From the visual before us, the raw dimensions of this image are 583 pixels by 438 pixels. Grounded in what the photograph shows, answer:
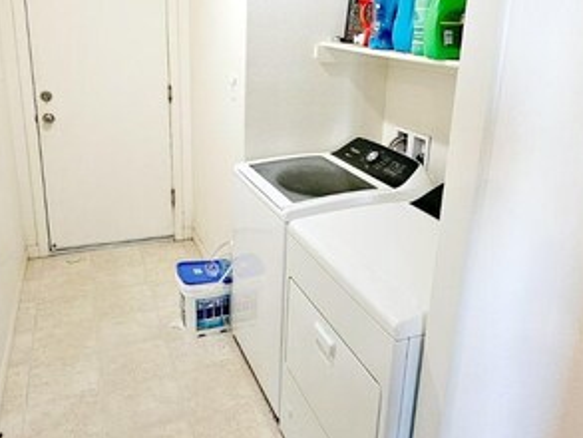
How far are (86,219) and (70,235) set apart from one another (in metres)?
0.14

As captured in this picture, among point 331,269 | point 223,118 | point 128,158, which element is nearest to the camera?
point 331,269

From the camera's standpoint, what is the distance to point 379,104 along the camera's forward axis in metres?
2.60

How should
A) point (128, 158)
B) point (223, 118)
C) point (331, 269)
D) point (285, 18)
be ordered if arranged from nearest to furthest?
point (331, 269)
point (285, 18)
point (223, 118)
point (128, 158)

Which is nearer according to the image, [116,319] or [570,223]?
[570,223]

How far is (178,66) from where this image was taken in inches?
131

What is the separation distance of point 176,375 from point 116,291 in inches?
33.8

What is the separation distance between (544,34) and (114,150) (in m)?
2.93

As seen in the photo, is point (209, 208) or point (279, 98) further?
point (209, 208)

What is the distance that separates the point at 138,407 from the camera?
2.22 m

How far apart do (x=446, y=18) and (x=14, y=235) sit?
8.17 ft

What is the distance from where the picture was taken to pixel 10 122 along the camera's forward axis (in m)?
3.07

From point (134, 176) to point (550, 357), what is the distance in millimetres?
2833

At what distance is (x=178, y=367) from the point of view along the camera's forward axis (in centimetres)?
245

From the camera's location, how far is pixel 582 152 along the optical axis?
104cm

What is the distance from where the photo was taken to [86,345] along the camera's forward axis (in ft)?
8.50

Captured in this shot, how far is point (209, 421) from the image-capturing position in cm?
215

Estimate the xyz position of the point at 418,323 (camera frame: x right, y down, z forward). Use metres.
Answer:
(0.29, 0.23, 1.22)

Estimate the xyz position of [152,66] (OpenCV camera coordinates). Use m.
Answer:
(-0.85, -0.94, 3.27)

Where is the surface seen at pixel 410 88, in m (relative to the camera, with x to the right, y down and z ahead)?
(0.55, -0.60, 2.38)

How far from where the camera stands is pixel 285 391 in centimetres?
196

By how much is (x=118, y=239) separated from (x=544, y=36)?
317 cm

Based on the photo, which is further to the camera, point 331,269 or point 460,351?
point 331,269
